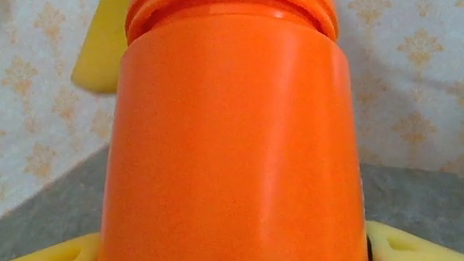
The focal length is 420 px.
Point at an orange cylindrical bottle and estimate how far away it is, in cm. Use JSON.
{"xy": [234, 237], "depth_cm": 6.1}
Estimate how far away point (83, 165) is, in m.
0.654
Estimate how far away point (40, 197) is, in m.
0.567
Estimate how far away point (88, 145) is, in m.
0.689
